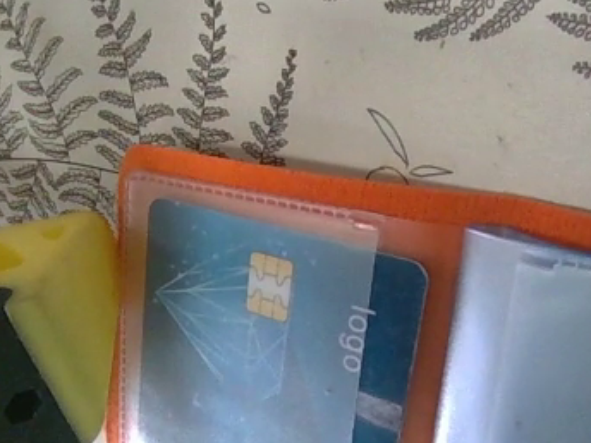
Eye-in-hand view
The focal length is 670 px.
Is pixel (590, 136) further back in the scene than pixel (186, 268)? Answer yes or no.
no

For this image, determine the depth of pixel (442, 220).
10.2 centimetres

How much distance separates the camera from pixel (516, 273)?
9.5 centimetres

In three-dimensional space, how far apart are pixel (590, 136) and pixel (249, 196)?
5.7 centimetres

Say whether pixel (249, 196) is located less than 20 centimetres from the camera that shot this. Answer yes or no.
yes

